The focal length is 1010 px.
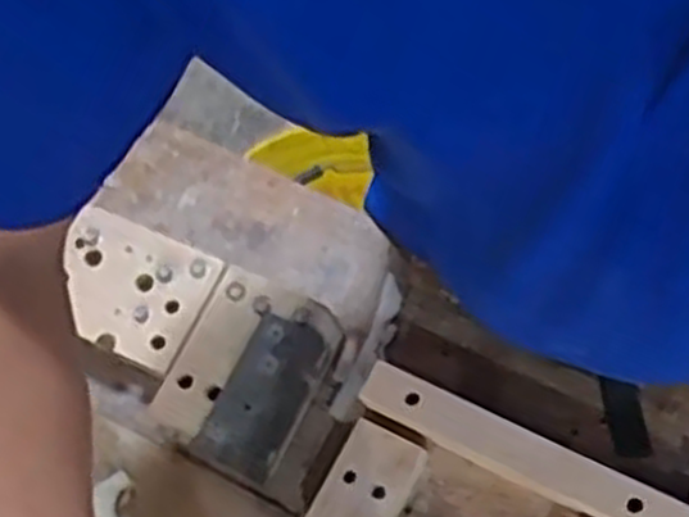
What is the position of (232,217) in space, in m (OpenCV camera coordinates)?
(-0.078, -0.029, 0.743)

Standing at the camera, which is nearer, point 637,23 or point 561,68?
point 637,23

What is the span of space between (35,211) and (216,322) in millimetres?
262

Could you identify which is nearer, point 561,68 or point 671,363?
point 561,68

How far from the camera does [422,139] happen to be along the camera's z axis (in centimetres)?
38.0

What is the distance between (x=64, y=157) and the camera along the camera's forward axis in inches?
15.52

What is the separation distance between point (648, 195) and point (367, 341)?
35.3 cm

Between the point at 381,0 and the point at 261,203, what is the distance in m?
0.451

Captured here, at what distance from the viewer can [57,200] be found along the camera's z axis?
1.323 feet

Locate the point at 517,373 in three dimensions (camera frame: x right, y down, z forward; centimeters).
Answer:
(11.8, 7.9, 67.8)

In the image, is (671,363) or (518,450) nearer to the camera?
(671,363)

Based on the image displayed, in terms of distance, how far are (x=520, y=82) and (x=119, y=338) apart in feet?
1.354

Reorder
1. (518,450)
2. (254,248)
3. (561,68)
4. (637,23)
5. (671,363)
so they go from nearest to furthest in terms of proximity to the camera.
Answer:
(637,23) → (561,68) → (671,363) → (518,450) → (254,248)

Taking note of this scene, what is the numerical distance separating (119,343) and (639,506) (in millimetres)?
340

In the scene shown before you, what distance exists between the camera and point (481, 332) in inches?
27.21

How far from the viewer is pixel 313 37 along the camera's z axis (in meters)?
0.328

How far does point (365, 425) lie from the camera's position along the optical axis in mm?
637

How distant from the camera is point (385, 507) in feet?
2.050

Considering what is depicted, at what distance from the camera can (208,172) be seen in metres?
0.750

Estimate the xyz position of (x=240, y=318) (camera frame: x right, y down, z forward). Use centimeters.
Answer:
(-6.5, 3.9, 65.6)

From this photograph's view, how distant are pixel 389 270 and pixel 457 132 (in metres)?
0.354

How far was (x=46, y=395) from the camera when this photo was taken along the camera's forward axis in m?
0.441

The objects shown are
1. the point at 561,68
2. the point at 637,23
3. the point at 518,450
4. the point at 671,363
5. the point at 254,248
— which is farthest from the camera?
the point at 254,248
